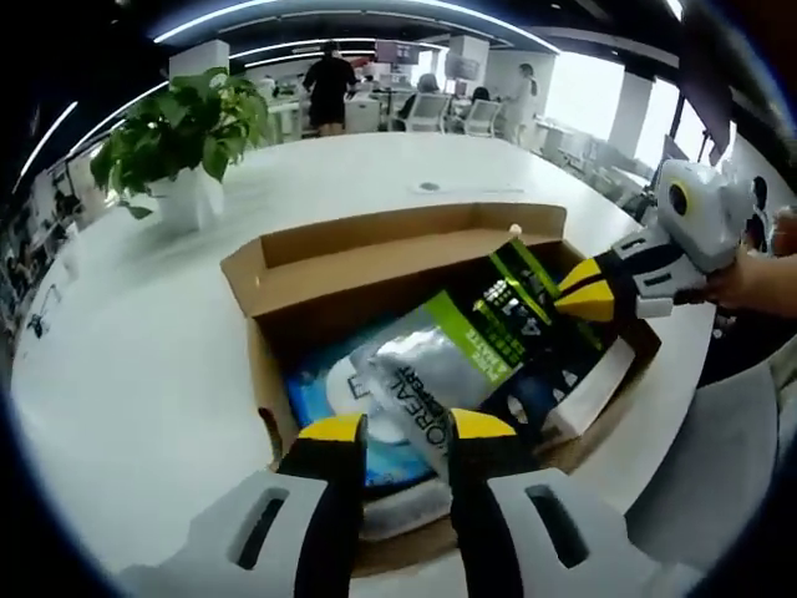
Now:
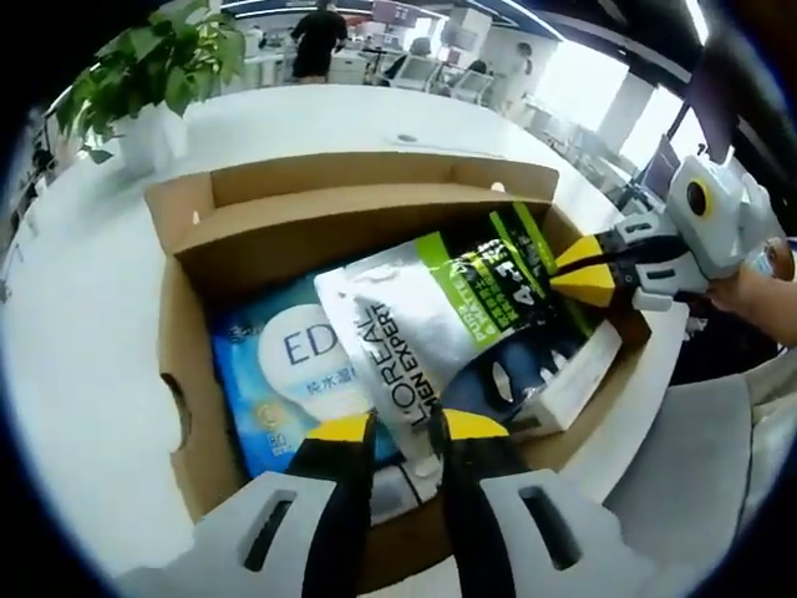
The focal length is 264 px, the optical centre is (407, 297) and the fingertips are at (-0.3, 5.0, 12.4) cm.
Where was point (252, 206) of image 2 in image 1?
[301, 267]
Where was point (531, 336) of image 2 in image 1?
[540, 365]
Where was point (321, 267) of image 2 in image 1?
[366, 324]
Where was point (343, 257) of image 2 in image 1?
[383, 312]
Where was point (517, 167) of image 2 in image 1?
[530, 208]
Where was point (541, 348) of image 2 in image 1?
[552, 372]
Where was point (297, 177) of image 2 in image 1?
[337, 238]
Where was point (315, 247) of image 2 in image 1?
[364, 305]
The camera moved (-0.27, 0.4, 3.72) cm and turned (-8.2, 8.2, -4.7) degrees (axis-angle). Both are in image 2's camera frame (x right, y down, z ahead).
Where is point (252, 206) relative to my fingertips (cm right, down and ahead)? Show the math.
Same point in image 1: (301, 267)
Lens distortion: too large to triangulate
Estimated depth ≈ 17.9 cm
Right of the camera ≈ -12.7 cm
Down from the camera ≈ -7.4 cm
Offset = (right, down, depth) - fingertips = (-12.7, -7.4, 17.9) - (-0.3, 5.0, 12.4) = (-12.4, -12.4, 5.5) cm
Between the fingers? no
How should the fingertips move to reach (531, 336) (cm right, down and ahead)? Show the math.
Same point in image 1: (540, 365)
Lens distortion: too large to triangulate
Estimated depth ≈ 14.9 cm
Right of the camera ≈ 7.6 cm
Down from the camera ≈ 2.5 cm
Offset = (right, down, depth) - fingertips = (7.6, 2.5, 14.9) - (-0.3, 5.0, 12.4) = (7.9, -2.5, 2.5) cm
Between the fingers? no
